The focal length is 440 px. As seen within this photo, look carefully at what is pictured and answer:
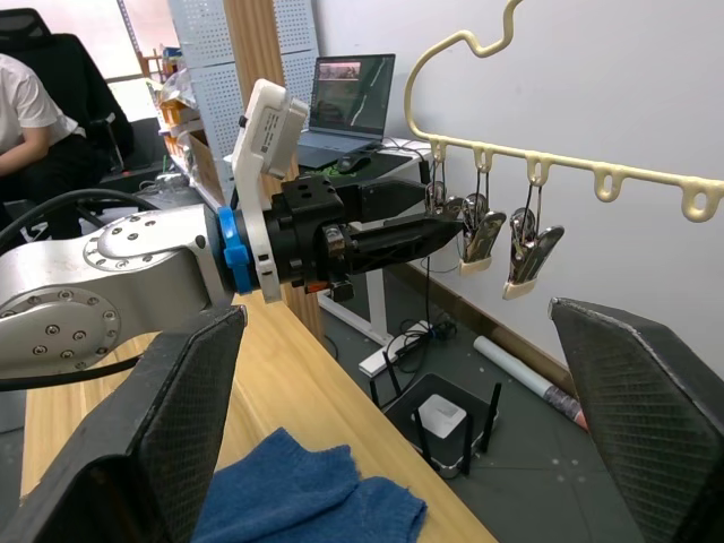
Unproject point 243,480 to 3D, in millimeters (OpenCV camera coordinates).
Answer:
(-97, 173, 360)

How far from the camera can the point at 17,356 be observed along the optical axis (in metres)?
0.203

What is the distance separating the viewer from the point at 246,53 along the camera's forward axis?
43.6 centimetres

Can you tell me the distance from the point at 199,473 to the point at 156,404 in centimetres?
1.9

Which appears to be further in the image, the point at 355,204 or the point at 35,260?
the point at 355,204

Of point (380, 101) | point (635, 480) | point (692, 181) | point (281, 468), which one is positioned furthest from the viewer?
point (380, 101)

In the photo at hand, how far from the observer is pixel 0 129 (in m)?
1.722

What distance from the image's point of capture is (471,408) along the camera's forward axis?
115.4 cm

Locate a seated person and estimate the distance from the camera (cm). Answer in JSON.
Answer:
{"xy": [33, 120], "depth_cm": 177.2}

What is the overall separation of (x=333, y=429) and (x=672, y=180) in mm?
333

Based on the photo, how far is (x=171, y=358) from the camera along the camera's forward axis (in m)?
0.073

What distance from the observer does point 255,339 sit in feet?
1.730

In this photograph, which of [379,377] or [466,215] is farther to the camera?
[379,377]

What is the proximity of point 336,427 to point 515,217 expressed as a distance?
0.266 metres

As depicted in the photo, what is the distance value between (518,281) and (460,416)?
0.990 meters

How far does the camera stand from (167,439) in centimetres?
6.5

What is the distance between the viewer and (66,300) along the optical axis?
0.672ft

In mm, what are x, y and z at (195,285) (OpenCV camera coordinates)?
(-90, 9, 237)
